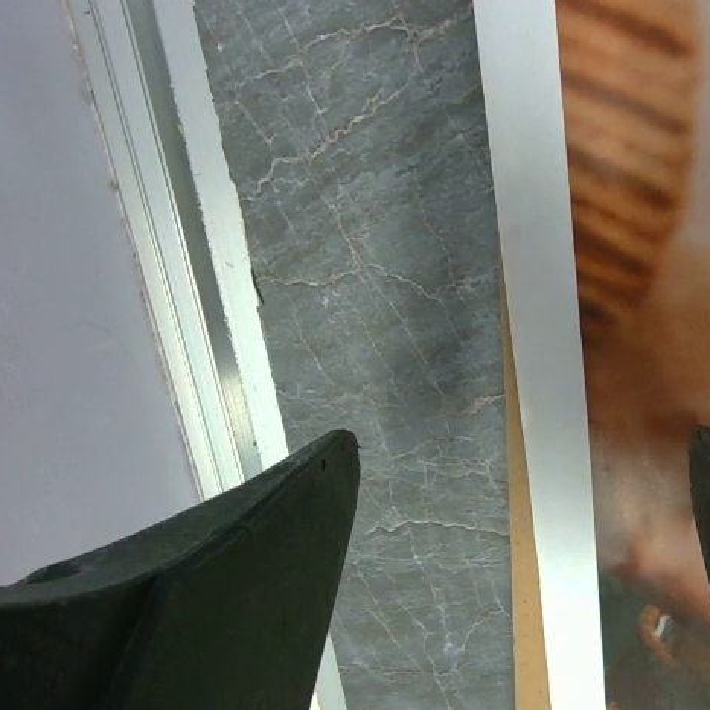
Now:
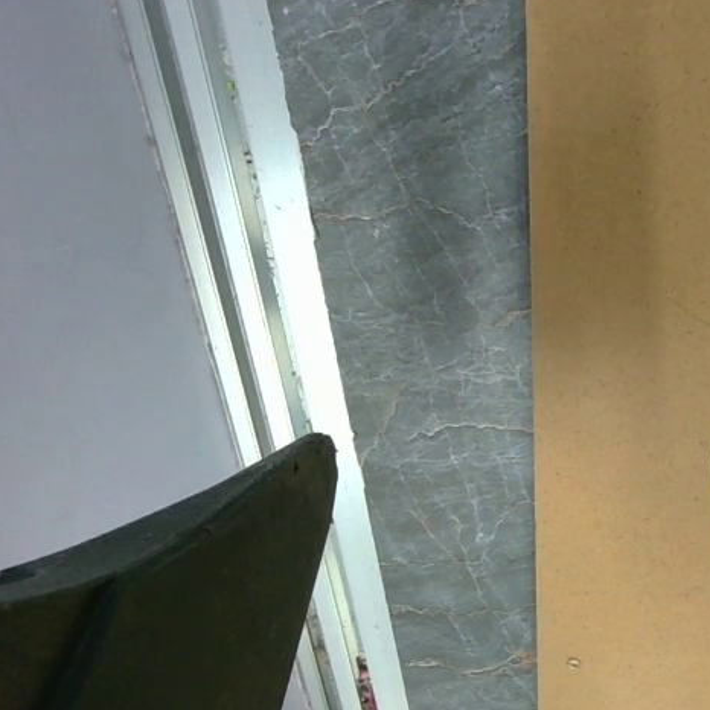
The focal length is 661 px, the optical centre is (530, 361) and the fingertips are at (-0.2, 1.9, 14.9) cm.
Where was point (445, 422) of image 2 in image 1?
[406, 517]
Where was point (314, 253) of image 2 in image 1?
[259, 321]
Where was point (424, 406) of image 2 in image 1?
[383, 497]
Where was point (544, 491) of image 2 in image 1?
[523, 601]
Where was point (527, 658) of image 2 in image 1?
out of view
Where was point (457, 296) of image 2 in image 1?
[417, 376]
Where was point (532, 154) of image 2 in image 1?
[499, 216]
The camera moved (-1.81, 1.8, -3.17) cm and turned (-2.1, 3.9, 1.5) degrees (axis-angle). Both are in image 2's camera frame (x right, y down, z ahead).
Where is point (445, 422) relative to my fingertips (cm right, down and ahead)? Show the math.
Match in image 1: (406, 517)
Lens distortion: small
With the camera's turn undone = (406, 517) rotated by (2.1, -3.9, -1.5) degrees = (364, 498)
Disparity in x = 364 − 445 = -81 px
Pixels from centre = 364 − 530 = -166 px
Depth = (focal length × move right − pixels from centre × move ahead) ÷ disparity = (661 × (-1.81) − (-166) × (-3.17)) ÷ (-81) = (-1196.41 − 526.22) ÷ (-81) = -1722.63 ÷ (-81) = 21.3 cm
Right of the camera = (x − centre x) × depth ÷ focal length = (445 − 530) × 21.3 ÷ 661 = -2.7 cm
Down from the camera = (y − centre y) × depth ÷ focal length = (422 − 361) × 21.3 ÷ 661 = 2.0 cm
From the fingertips = (right, down, depth) − fingertips = (-2.7, 2.0, 21.3) − (-0.2, 1.9, 14.9) = (-2.5, 0.1, 6.4) cm
Between the fingers? no
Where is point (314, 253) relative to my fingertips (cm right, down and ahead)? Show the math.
Match in image 1: (259, 321)
Lens distortion: small
With the camera's turn undone = (259, 321) rotated by (2.1, -3.9, -1.5) degrees = (203, 303)
Disparity in x = 203 − 314 = -111 px
Pixels from centre = 203 − 530 = -327 px
Depth = (focal length × move right − pixels from centre × move ahead) ÷ disparity = (661 × (-1.81) − (-327) × (-3.17)) ÷ (-111) = (-1196.41 − 1036.59) ÷ (-111) = -2233 ÷ (-111) = 20.1 cm
Right of the camera = (x − centre x) × depth ÷ focal length = (314 − 530) × 20.1 ÷ 661 = -6.6 cm
Down from the camera = (y − centre y) × depth ÷ focal length = (253 − 361) × 20.1 ÷ 661 = -3.3 cm
From the fingertips = (right, down, depth) − fingertips = (-6.6, -3.3, 20.1) − (-0.2, 1.9, 14.9) = (-6.4, -5.2, 5.2) cm
Between the fingers? no
